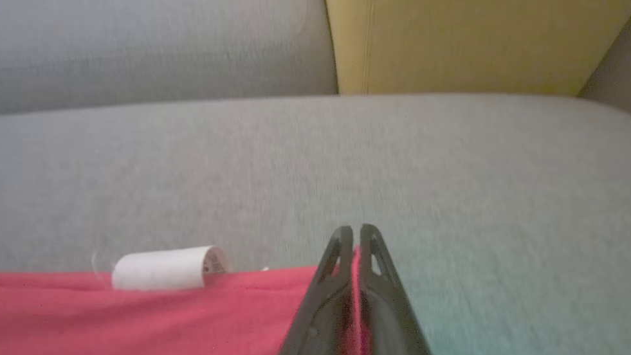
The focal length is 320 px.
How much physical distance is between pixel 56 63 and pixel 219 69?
175mm

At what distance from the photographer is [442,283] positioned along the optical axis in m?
0.139

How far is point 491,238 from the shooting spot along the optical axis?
15.5 cm

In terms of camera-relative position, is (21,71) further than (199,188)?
Yes

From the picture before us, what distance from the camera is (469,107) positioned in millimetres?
257

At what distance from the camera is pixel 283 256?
15.2 centimetres

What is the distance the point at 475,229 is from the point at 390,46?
232mm

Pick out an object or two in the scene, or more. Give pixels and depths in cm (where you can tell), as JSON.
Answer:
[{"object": "yellow cushion", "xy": [473, 17], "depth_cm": 29.5}, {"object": "curled white tag", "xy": [166, 267]}]

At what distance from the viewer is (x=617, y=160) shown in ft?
0.668

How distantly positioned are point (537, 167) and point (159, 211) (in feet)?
0.753

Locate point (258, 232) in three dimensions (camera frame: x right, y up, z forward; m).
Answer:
(-0.028, -0.028, 0.162)

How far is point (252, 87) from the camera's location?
40.2 centimetres

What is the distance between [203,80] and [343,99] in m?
0.196

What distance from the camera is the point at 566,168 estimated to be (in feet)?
0.637

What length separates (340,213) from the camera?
16.9 cm

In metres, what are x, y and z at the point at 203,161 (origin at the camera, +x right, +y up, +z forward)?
(-0.068, 0.009, 0.205)

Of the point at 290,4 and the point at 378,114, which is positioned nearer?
the point at 378,114

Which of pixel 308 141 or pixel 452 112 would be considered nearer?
pixel 308 141
